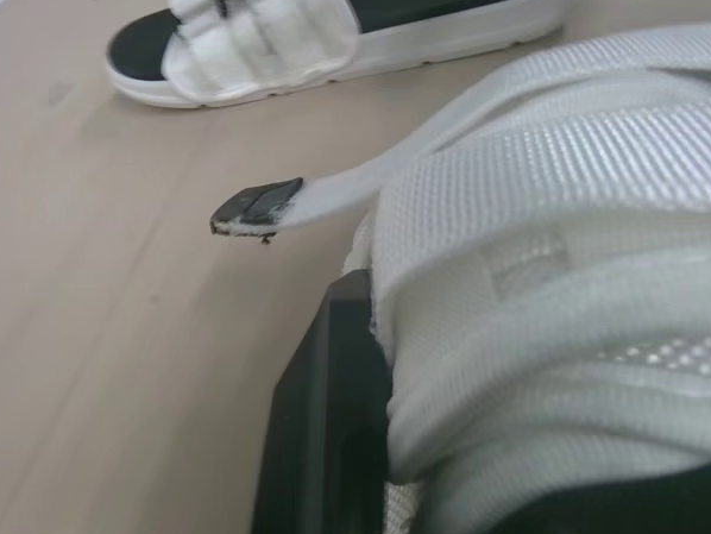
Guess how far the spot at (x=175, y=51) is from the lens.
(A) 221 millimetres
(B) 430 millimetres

A

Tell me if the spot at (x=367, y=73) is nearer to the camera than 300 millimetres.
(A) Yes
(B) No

A

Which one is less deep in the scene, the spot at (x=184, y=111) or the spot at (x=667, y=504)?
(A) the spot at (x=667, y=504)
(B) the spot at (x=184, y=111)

A

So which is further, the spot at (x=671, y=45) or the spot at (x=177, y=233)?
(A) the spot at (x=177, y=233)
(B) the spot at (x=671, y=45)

A

